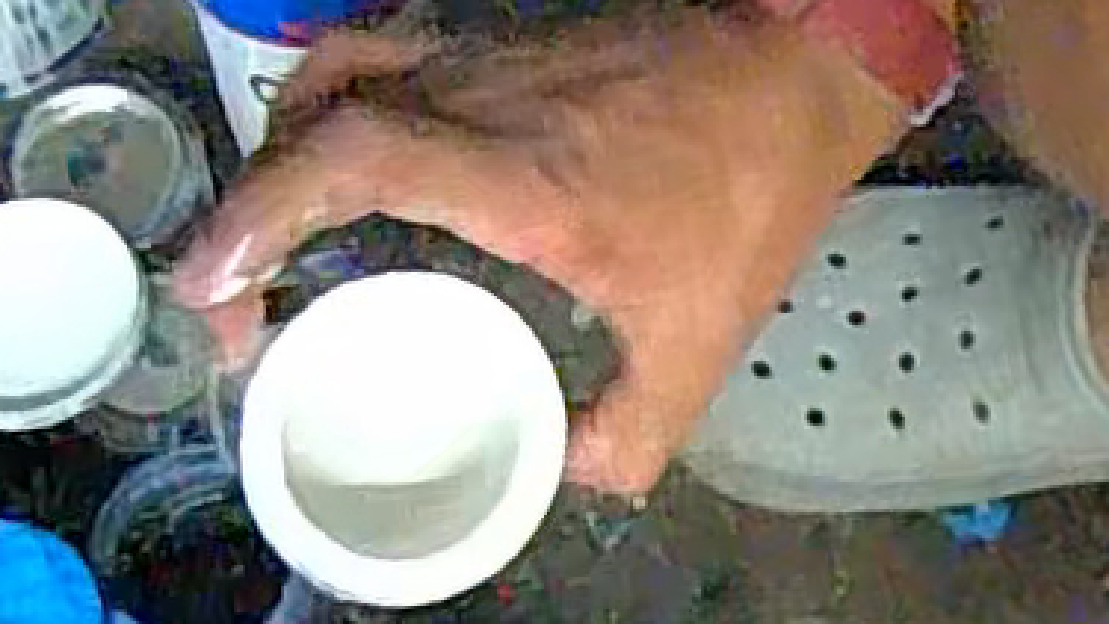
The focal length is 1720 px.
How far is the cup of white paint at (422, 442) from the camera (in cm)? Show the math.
Opposite edges: (397, 271), (397, 613)
Real size ≈ 8.3 cm
Size in pixels = 613 - 271 = 342 px
Distance = focal length × real size / size in pixels = 1720 × 8.3 / 342 = 41.7 cm
